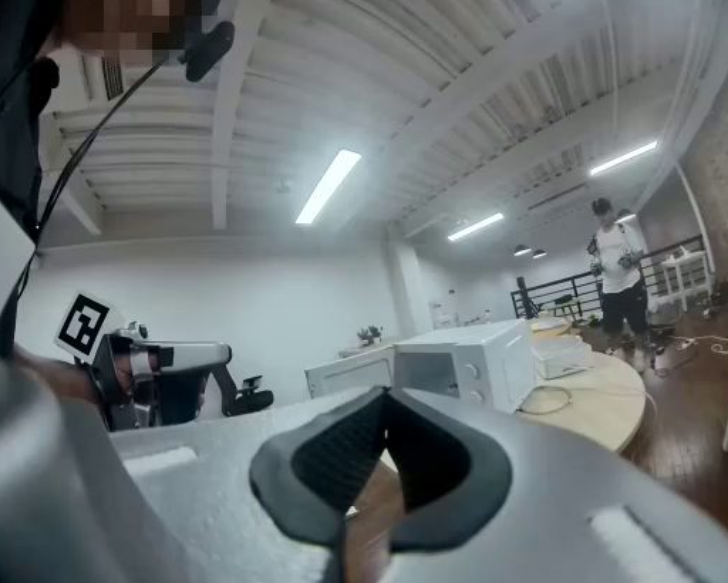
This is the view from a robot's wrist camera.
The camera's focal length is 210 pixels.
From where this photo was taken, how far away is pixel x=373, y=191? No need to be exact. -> 2.5 m
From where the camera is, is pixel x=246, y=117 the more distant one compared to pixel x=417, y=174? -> No
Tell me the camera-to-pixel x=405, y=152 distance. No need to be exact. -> 1.9 m
